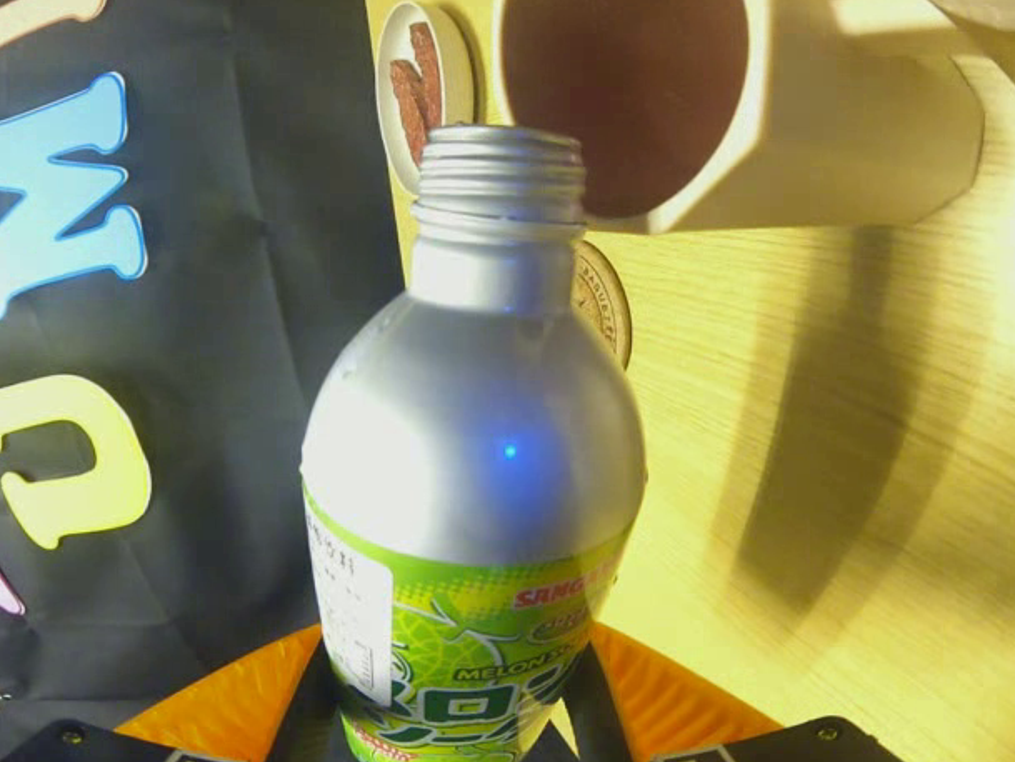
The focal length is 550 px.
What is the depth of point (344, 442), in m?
0.083
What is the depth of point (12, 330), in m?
0.609
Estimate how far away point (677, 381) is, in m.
0.246
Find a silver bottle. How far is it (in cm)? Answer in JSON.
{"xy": [477, 432], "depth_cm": 7.7}
